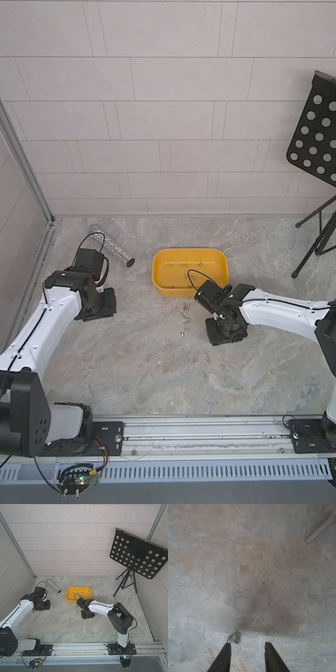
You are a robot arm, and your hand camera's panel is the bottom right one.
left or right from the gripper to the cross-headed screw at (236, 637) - left
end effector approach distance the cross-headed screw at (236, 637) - 1.2 cm
